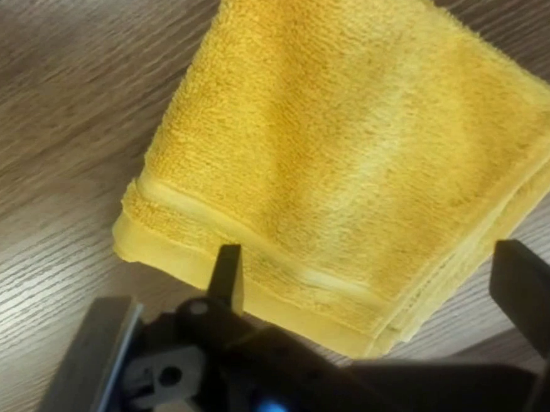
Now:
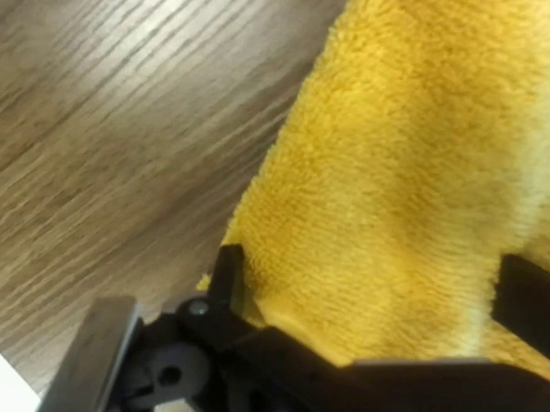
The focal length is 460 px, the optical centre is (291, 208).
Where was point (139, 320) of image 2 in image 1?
on the gripper
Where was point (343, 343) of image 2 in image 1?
hidden
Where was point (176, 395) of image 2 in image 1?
on the gripper
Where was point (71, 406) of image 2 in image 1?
on the gripper
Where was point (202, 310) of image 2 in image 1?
on the gripper
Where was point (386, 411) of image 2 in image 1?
on the gripper
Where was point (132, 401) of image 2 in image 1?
on the gripper
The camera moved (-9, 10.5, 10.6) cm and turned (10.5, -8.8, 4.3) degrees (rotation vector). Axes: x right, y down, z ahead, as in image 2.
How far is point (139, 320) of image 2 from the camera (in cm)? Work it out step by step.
In image 1: it moves with the camera, so can't triangulate
Depth ≈ 11.0 cm
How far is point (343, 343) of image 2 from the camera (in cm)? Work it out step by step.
In image 1: hidden, so can't triangulate
Depth ≈ 15.5 cm
